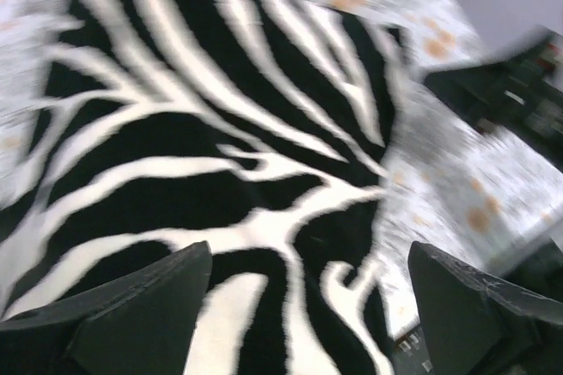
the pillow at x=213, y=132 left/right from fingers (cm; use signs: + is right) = -8.8
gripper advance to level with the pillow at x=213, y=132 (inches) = 7.4
